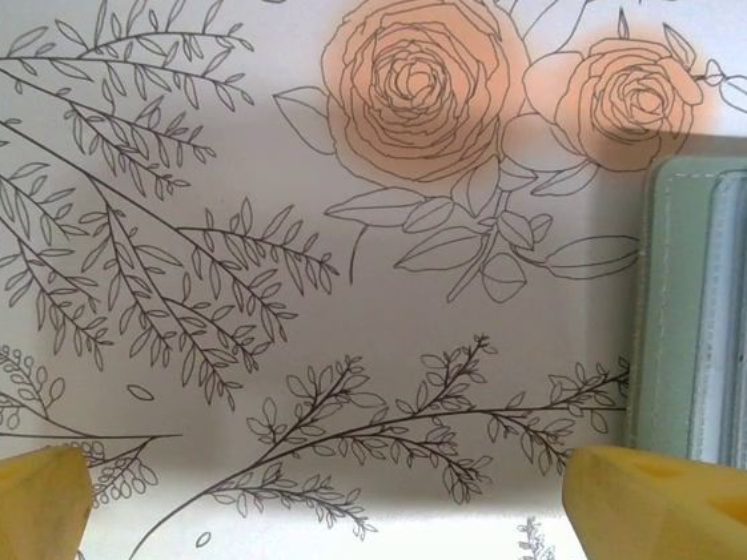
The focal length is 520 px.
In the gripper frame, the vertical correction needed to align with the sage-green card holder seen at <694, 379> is 0.4 inches up.
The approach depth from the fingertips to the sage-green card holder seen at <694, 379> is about 0.4 inches.
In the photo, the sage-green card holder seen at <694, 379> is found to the right of the gripper.
